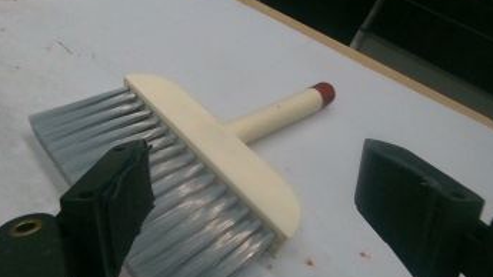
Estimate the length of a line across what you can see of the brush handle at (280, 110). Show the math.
True size ≈ 1.8 cm
Edge pixels: (277, 102), (286, 123)
Size in pixels = √((286 − 277)² + (123 − 102)²) = 23 px
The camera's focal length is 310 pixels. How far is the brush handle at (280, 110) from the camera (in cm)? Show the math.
Distance = focal length × true size / size in pixels = 310 × 1.8 / 23 = 24.3 cm
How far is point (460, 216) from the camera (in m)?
0.066
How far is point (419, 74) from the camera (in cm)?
148.2
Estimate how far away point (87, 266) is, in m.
0.068
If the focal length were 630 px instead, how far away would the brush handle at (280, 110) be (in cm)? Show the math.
Distance = focal length × true size / size in pixels = 630 × 1.8 / 23 = 49.3 cm
